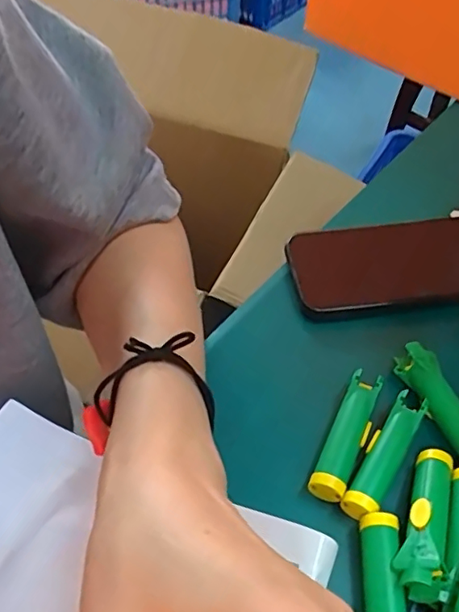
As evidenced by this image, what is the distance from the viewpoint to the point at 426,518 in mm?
256

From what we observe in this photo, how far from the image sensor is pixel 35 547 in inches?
10.50

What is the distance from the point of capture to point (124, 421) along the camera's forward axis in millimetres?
195

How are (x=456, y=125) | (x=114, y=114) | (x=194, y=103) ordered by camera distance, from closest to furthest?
(x=114, y=114) → (x=456, y=125) → (x=194, y=103)

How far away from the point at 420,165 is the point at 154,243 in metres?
0.43

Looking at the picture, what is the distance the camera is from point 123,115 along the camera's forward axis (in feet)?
1.03

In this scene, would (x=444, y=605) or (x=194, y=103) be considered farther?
(x=194, y=103)

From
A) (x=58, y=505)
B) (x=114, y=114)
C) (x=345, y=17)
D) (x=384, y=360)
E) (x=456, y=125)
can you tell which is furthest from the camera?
(x=345, y=17)

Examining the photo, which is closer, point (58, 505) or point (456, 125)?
point (58, 505)

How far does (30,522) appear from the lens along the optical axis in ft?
0.90

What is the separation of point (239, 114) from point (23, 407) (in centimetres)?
88.7

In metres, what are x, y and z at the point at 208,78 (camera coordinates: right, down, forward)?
(-0.035, -0.405, 1.116)

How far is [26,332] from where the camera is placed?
12.65 inches

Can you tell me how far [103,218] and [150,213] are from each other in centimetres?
3.6

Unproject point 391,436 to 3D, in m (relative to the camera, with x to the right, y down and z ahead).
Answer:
(0.092, 0.074, 0.306)

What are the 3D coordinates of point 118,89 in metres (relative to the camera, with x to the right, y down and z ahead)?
(-0.057, -0.109, 0.317)

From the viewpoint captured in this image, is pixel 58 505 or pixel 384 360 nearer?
pixel 58 505

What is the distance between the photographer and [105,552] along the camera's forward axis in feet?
0.48

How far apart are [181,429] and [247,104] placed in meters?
0.97

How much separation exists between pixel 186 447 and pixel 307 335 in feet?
0.66

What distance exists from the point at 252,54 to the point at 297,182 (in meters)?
0.24

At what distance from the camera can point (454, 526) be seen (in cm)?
26.9

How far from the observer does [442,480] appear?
0.28 meters
